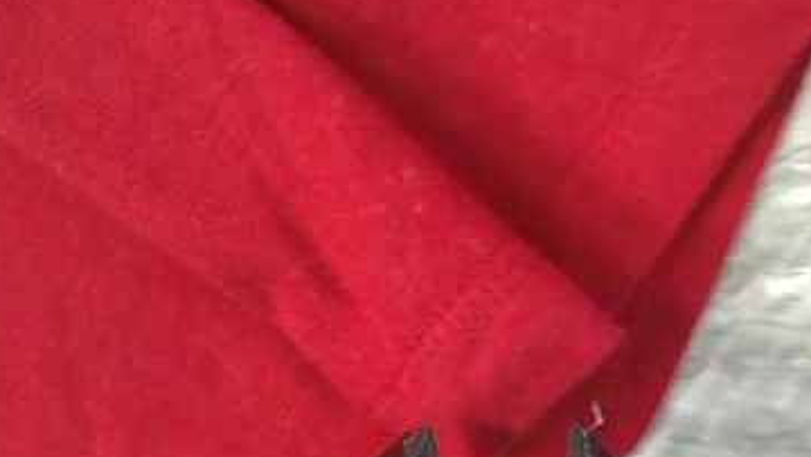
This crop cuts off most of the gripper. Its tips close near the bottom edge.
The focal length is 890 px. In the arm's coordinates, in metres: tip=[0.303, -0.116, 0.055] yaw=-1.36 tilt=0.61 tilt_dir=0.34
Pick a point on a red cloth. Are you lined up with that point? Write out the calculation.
Red cloth: at (237, 145)
Spot straight below the gripper: (510, 416)
Error right in the image ≈ -0.053 m
Error up in the image ≈ 0.049 m
Image right, in the arm's axes = (cos(yaw), sin(yaw)) = (cos(-1.36), sin(-1.36)) = (0.209, -0.978)
Image up, in the arm's axes = (-sin(yaw), cos(yaw)) = (0.978, 0.209)
Move = error right * image right + error up * image up = -0.053 * (0.209, -0.978) + 0.049 * (0.978, 0.209) = (0.037, 0.062) m
Target = tip + move = (0.303, -0.116) + (0.037, 0.062) = (0.340, -0.054) m
Length of the move = sqrt(0.037^2 + 0.062^2) = 0.072 m
Lined up (within 0.02 m)? 0.072 >= 0.02, so no
